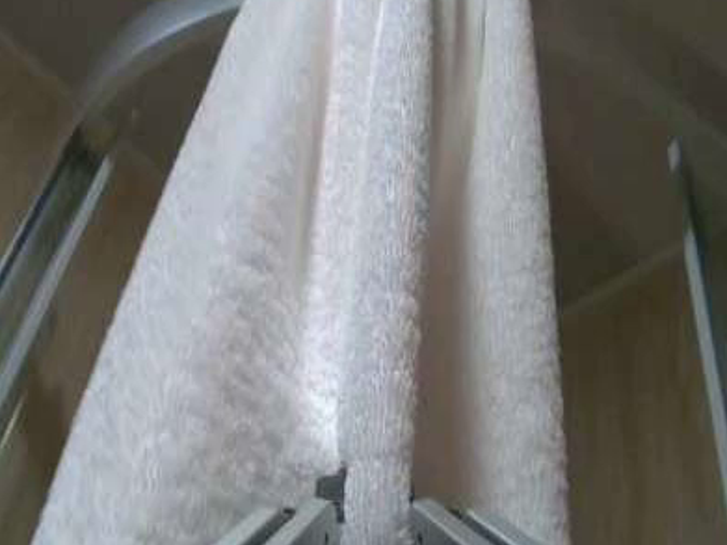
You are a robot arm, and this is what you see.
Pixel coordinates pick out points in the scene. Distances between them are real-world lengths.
Q: Work out how far the point at column 43, row 121 is from the point at column 17, row 119.
A: approximately 4.2 centimetres
Q: Work out how far the point at column 662, row 60 is from the point at column 47, row 225.
A: approximately 55.6 centimetres
Q: Work out how far the point at column 15, row 305 is from the point at column 688, row 402.
A: approximately 96.0 centimetres
Q: Less than 130 centimetres between the lens and the point at column 17, row 119? (yes/no)
A: yes
Q: Is the camera closer to the point at column 15, row 305 than to the point at column 683, row 393? (yes/no)
A: yes
Q: Quick one: the point at column 47, row 225 nearer the lens than the point at column 662, row 60? (yes/no)
A: no
Q: Quick one: depth of the point at column 43, row 121?
A: approximately 102.4 centimetres
Q: Work out how far the point at column 688, row 402 is from the camera's viewpoint.
A: approximately 98.4 centimetres
